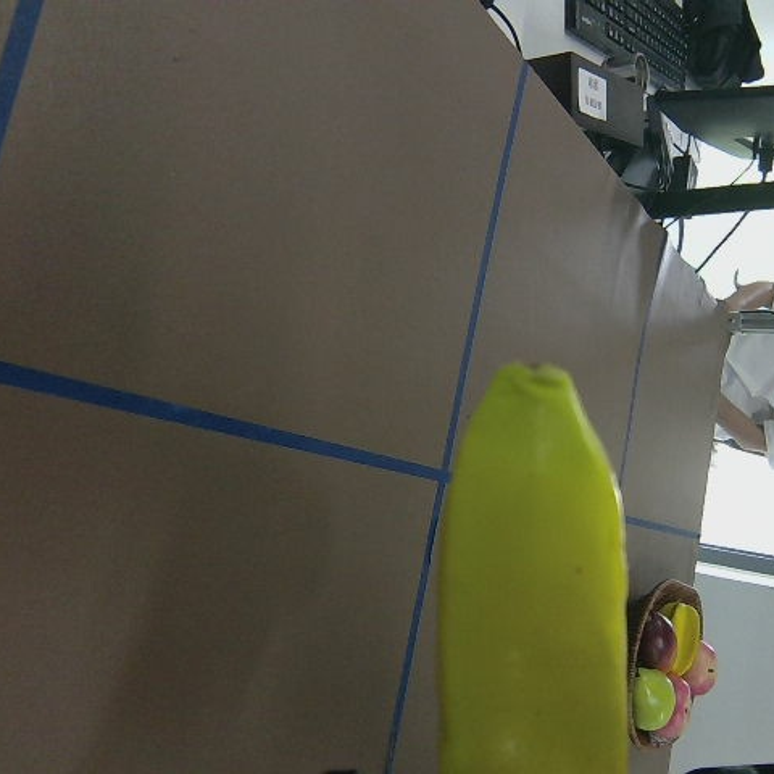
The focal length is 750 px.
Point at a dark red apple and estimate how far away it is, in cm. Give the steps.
Location: (658, 645)
Edge pixels: (651, 668), (667, 619)
Span in the image = √((667 − 651)² + (668 − 619)²) = 52 px
Real span ≈ 6.9 cm
Depth = focal length × real span ÷ span in the image = 750 × 6.9 ÷ 52 = 99.5 cm
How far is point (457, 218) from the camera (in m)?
0.632
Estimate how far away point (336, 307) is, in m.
0.522
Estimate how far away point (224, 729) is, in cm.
46.7
